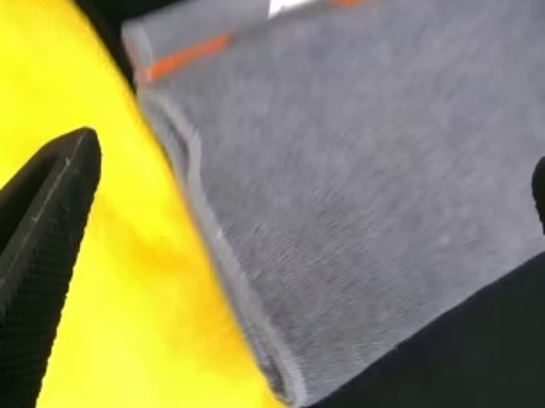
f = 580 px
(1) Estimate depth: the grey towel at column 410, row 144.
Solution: 12.0 inches.
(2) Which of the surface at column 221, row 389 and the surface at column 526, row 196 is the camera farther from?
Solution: The surface at column 526, row 196.
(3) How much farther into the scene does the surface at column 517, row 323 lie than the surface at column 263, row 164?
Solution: 2.1 inches.
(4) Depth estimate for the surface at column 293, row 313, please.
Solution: 10.3 inches.
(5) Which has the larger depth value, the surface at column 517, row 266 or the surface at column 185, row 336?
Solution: The surface at column 517, row 266.
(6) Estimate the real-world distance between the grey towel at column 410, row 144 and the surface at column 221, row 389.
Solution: 6.2 inches.
